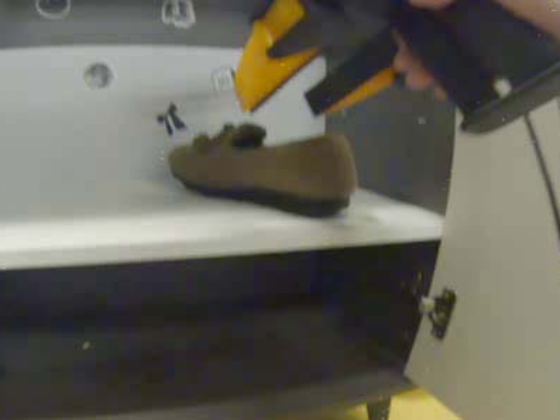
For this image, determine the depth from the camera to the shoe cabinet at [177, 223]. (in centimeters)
About 37 centimeters
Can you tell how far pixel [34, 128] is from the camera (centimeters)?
About 48 centimeters
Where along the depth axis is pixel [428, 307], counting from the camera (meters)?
About 0.46 meters
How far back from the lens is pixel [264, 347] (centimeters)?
About 51 centimeters
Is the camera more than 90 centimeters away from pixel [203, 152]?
No
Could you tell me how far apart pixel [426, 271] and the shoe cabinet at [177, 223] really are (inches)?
About 11 inches
